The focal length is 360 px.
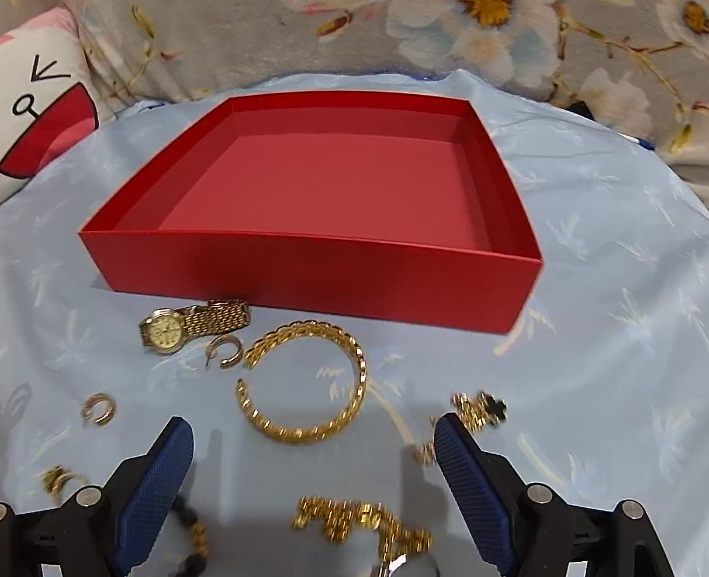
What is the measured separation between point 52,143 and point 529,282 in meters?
0.606

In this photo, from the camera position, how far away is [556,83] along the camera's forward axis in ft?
1.256

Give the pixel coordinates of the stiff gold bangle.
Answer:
(306, 384)

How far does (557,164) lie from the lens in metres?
0.298

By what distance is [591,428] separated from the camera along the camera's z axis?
0.445ft

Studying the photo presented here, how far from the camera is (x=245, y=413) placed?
143 millimetres

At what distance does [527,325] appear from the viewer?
180 mm

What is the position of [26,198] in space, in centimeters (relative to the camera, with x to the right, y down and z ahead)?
(-43.5, -14.1, 32.9)

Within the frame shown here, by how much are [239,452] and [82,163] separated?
17.63 inches

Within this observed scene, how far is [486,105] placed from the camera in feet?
1.169

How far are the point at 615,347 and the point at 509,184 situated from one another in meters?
0.111

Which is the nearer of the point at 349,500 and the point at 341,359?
the point at 349,500

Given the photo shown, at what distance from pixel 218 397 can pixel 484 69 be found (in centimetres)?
48.9

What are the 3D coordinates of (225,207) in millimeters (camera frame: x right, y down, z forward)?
(-95, -63, 257)

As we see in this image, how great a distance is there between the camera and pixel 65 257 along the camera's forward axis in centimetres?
22.6

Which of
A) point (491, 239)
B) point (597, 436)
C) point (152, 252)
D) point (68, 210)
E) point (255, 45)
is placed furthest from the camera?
point (255, 45)

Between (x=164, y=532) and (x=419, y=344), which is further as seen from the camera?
(x=419, y=344)

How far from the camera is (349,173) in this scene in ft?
0.941
